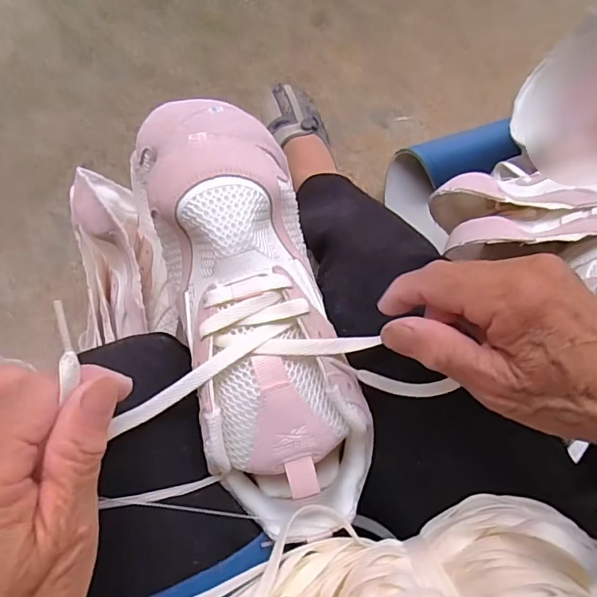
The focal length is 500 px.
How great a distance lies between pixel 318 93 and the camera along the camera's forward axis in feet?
2.64

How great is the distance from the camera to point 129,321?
406 mm

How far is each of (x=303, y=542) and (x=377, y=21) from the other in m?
0.83

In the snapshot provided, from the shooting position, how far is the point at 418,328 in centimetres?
22.4

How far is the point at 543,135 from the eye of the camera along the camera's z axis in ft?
1.89

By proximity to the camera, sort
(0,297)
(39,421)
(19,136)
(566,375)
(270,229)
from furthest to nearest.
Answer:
(19,136), (0,297), (270,229), (566,375), (39,421)

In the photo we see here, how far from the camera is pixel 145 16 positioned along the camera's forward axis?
2.766 feet

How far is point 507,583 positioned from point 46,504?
0.669 ft

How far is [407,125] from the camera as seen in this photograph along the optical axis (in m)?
0.80

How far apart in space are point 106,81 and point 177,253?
65.2 cm

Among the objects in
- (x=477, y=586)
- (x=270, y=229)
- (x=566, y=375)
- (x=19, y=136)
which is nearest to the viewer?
(x=566, y=375)

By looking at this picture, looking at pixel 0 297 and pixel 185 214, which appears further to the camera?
pixel 0 297

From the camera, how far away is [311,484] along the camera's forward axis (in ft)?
0.87

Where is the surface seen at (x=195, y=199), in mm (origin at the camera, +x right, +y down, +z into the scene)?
(-53, -51, 255)

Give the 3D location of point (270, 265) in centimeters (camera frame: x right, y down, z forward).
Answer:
(-1.5, -1.7, 26.5)

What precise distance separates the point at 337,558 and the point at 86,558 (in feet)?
0.47

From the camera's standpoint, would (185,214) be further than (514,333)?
Yes

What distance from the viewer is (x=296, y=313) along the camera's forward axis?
26.2cm

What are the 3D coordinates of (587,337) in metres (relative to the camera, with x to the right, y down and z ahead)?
(0.117, 0.016, 0.200)

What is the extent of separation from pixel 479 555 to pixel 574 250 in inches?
12.50

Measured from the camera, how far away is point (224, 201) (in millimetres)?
256

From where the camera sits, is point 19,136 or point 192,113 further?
point 19,136

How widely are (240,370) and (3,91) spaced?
81.2 cm
